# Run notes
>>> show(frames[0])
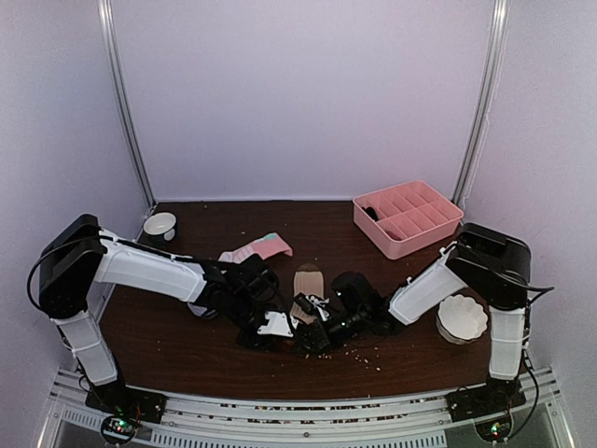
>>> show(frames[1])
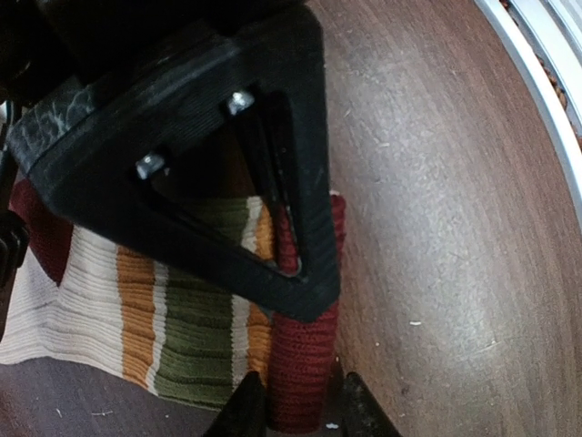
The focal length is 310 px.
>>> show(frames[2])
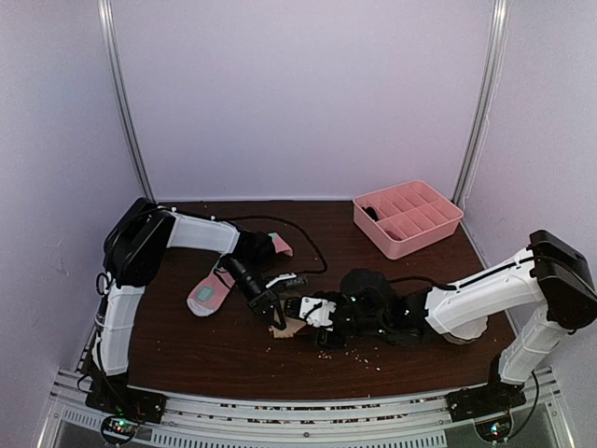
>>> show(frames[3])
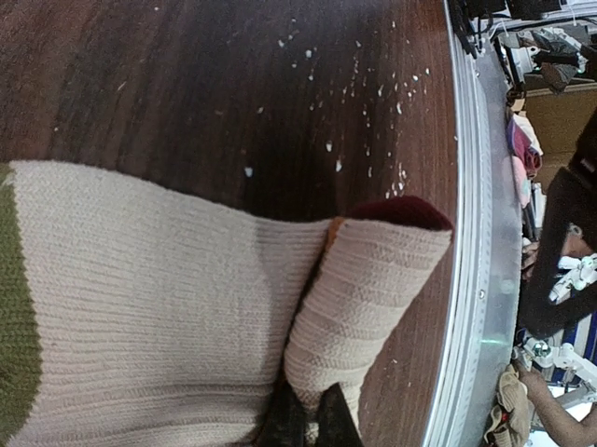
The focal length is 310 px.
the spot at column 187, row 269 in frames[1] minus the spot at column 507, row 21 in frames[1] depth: -3.6 centimeters.
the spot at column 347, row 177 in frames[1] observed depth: 10.6 centimeters.
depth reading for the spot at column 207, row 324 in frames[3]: 7.9 centimeters.
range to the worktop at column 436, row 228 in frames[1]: 10.1 centimeters.
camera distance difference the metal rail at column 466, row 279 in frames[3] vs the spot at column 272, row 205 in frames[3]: 16.1 centimeters.
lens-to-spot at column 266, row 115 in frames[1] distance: 6.9 centimeters.
